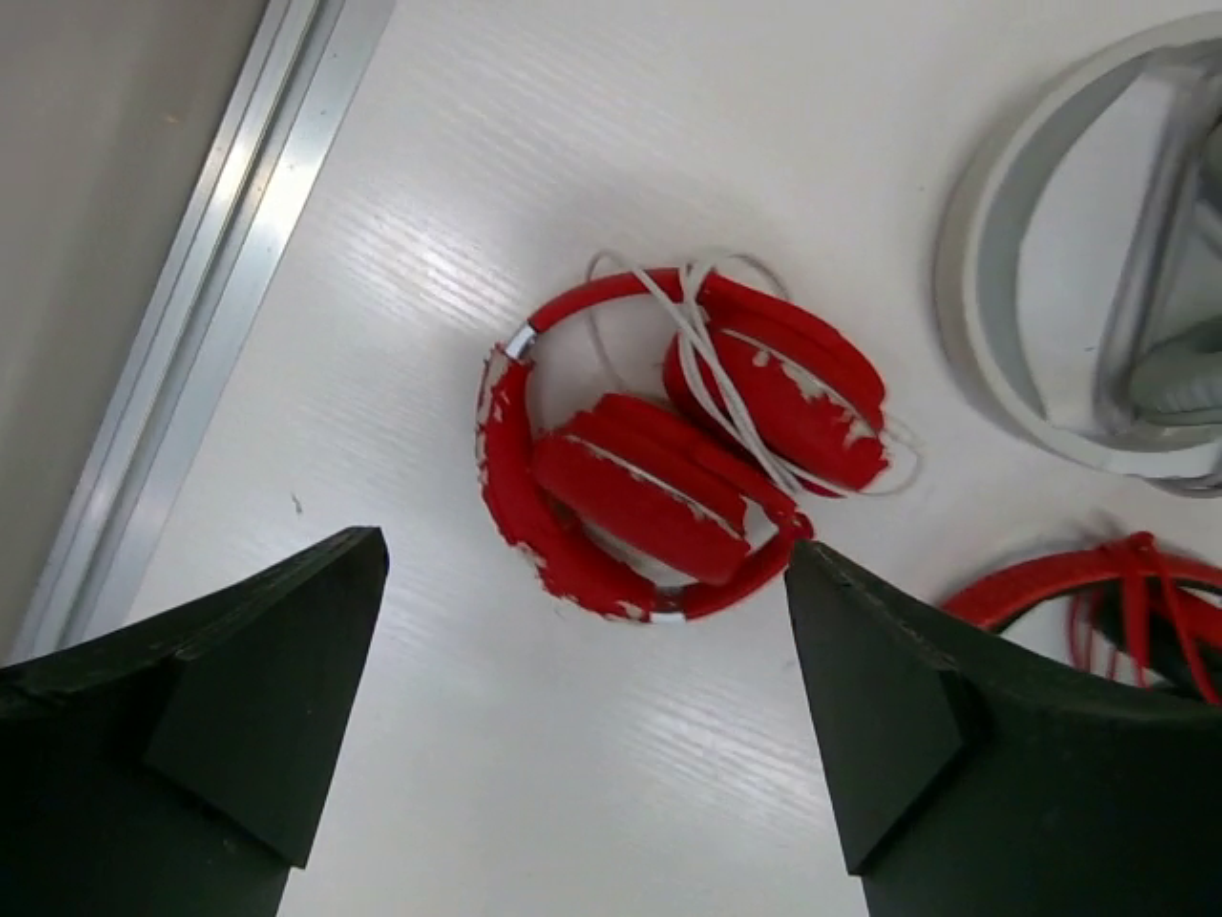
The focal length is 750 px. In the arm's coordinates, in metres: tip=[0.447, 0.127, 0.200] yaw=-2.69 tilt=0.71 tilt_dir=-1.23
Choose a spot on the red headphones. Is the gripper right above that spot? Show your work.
Red headphones: at (638, 469)
Spot straight below the gripper: (562, 446)
Error right in the picture ≈ 0.027 m
Error up in the picture ≈ -0.006 m
Picture right, in the arm's axes = (cos(yaw), sin(yaw)) = (cos(-2.69), sin(-2.69)) = (-0.900, -0.436)
Picture up, in the arm's axes = (-sin(yaw), cos(yaw)) = (0.436, -0.900)
Move = error right * picture right + error up * picture up = 0.027 * (-0.900, -0.436) + (-0.006) * (0.436, -0.900) = (-0.027, -0.006) m
Target = tip + move = (0.447, 0.127) + (-0.027, -0.006) = (0.420, 0.121) m
Distance to move = sqrt((-0.027)^2 + (-0.006)^2) = 0.028 m
Lined up (within 0.02 m)? 0.028 >= 0.02, so no
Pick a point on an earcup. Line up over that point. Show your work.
Earcup: at (1177, 377)
Spot straight below the gripper: (562, 446)
Error right in the picture ≈ 0.251 m
Error up in the picture ≈ 0.026 m
Picture right, in the arm's axes = (cos(yaw), sin(yaw)) = (cos(-2.69), sin(-2.69)) = (-0.900, -0.436)
Picture up, in the arm's axes = (-sin(yaw), cos(yaw)) = (0.436, -0.900)
Move = error right * picture right + error up * picture up = 0.251 * (-0.900, -0.436) + 0.026 * (0.436, -0.900) = (-0.215, -0.133) m
Target = tip + move = (0.447, 0.127) + (-0.215, -0.133) = (0.232, -0.006) m
Distance to move = sqrt((-0.215)^2 + (-0.133)^2) = 0.253 m
Lined up already (within 0.02 m)? 0.253 >= 0.02, so no
